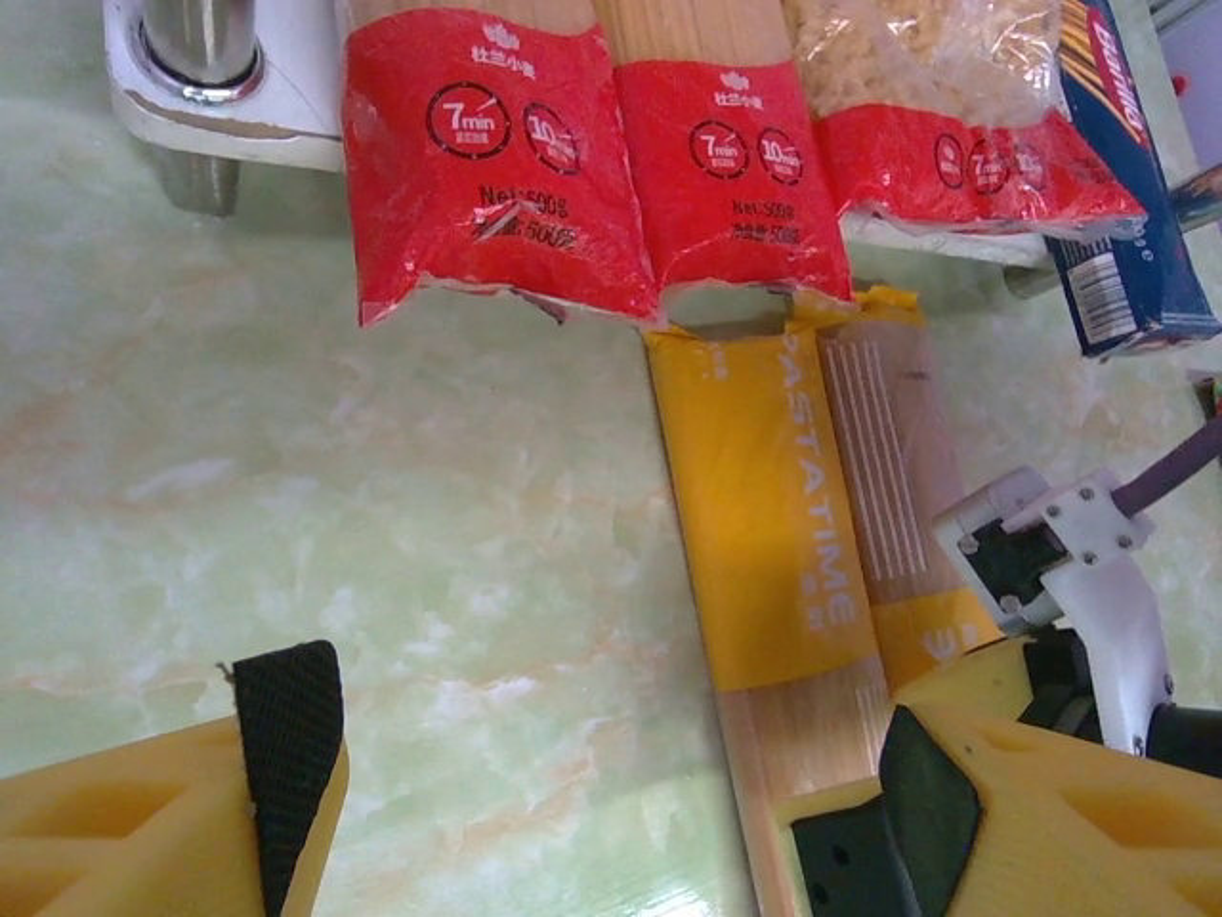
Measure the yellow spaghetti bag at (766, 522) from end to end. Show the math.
Physical size ~ 13.7 cm
Edge pixels: (731, 340), (797, 678)
Size in pixels = sqrt((797 - 731)**2 + (678 - 340)**2) = 344 px
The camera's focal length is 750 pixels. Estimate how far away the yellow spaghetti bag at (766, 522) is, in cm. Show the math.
Depth = focal length * physical size / size in pixels = 750 * 13.7 / 344 = 29.9 cm
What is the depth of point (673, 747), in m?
0.282
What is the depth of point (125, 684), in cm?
20.6
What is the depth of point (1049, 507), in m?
0.197
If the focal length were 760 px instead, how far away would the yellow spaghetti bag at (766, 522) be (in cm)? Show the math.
Depth = focal length * physical size / size in pixels = 760 * 13.7 / 344 = 30.3 cm
